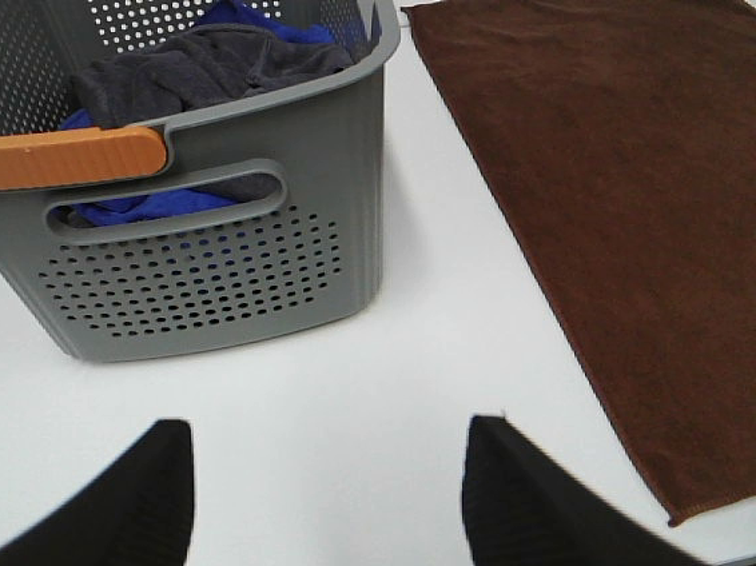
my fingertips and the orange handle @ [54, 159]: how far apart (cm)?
22.6 centimeters

